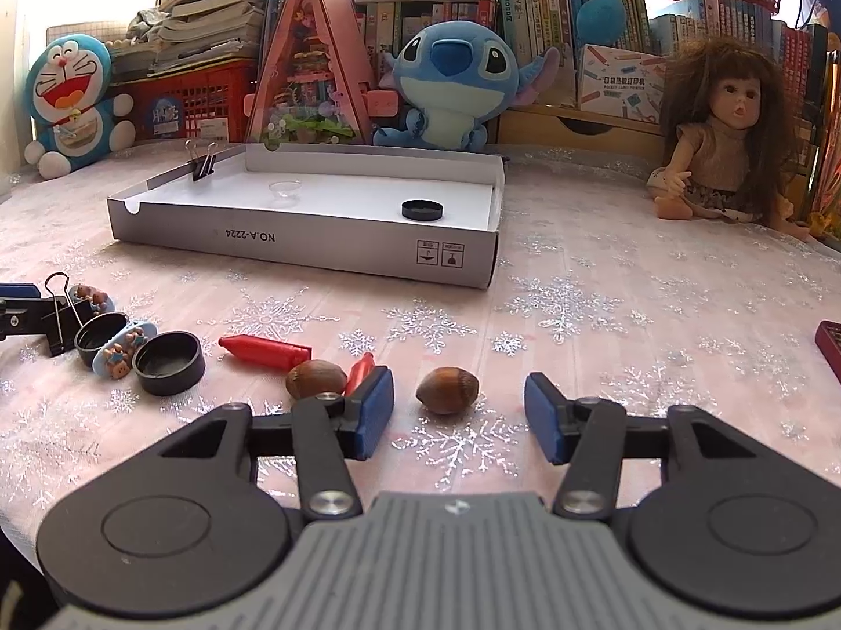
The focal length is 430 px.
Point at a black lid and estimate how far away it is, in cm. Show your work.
Position in the image: (423, 208)
Opposite edges: (401, 210), (442, 210)
Size in pixels = 442 - 401 = 41 px
Physical size ≈ 3.3 cm
Depth = focal length * physical size / size in pixels = 430 * 3.3 / 41 = 34.6 cm
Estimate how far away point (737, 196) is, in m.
0.431
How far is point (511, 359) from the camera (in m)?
0.193
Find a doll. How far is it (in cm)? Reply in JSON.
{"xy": [728, 137], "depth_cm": 41.6}
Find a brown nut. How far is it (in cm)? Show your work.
Position in the image: (448, 389)
Opposite edges: (428, 411), (468, 371)
Size in pixels = sqrt((468 - 428)^2 + (411 - 371)^2) = 57 px
Physical size ≈ 2.1 cm
Depth = focal length * physical size / size in pixels = 430 * 2.1 / 57 = 15.8 cm
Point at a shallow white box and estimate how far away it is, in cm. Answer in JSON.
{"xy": [325, 241], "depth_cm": 24.2}
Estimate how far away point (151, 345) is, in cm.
15.6
